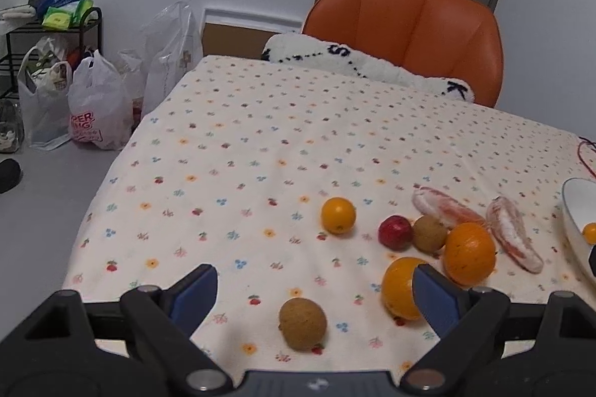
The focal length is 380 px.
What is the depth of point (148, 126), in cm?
31.9
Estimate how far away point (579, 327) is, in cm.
7.5
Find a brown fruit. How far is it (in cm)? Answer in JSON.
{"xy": [303, 323], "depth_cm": 18.4}
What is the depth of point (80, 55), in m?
1.349
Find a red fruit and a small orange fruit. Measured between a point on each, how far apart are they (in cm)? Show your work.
Red fruit: pixel (395, 234), depth ≈ 26.2 cm
Small orange fruit: pixel (468, 259), depth ≈ 23.7 cm
Offset in the image plane ≈ 4.9 cm
Depth offset = 26.2 − 23.7 = 2.5 cm
Distance = √(offset in the image plane² + depth offset²) = √(4.9² + 2.5²) = 5.5 cm
